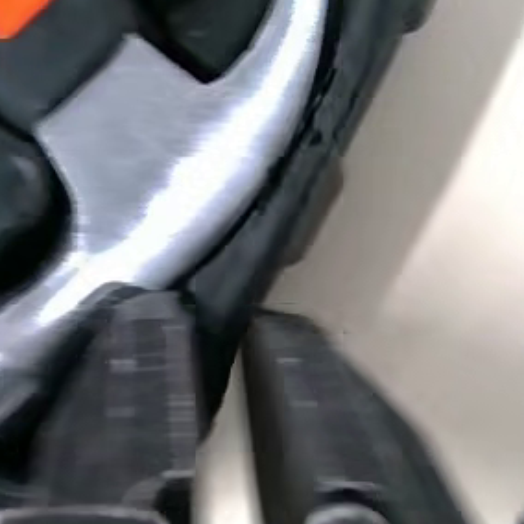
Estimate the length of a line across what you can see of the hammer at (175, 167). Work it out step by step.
Real size: about 2.5 cm
Opposite edges: (90, 81), (232, 224)
Size in the image = sqrt((232 - 90)^2 + (224 - 81)^2) = 202 px
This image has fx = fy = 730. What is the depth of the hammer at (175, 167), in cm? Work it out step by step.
Distance = focal length * real size / size in the image = 730 * 2.5 / 202 = 9.0 cm
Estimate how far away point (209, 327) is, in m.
0.089
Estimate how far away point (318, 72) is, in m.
0.091
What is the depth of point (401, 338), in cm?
11.5
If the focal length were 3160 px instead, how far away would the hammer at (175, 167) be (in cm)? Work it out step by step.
Distance = focal length * real size / size in the image = 3160 * 2.5 / 202 = 39.1 cm
